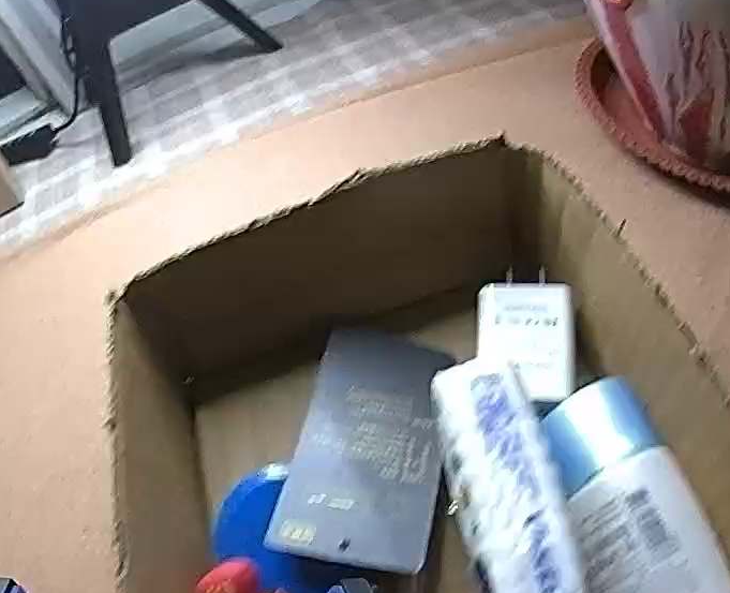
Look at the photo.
From the camera, how far is pixel x=24, y=484?
(A) 3.5 inches
(B) 2.0 inches
(C) 10.5 inches
(D) 6.1 inches
(C)
Let me know the depth of pixel x=432, y=343.
(A) 10.3 inches
(B) 5.4 inches
(C) 2.8 inches
(A)
How far from the camera would you say pixel x=238, y=405 is?
(A) 5.9 inches
(B) 10.3 inches
(B)
Pixel x=181, y=137 to pixel x=419, y=232, how far?
(A) 8.9 inches
(B) 17.5 inches
(C) 34.7 inches
(A)
Which one is farther, camera-wise: pixel x=30, y=249 or pixel x=228, y=57?
(A) pixel x=228, y=57
(B) pixel x=30, y=249
(A)
Distance of pixel x=181, y=137 from the lens?
(A) 38.5 inches
(B) 16.5 inches
(C) 25.2 inches
(B)
Tell me the distance between pixel x=30, y=249 and pixel x=228, y=57.
(A) 8.4 inches
(B) 4.1 inches
(A)
What's the spatial distance between pixel x=238, y=405 and pixel x=24, y=484?
(A) 2.7 inches
(B) 4.4 inches
(C) 1.6 inches
(B)
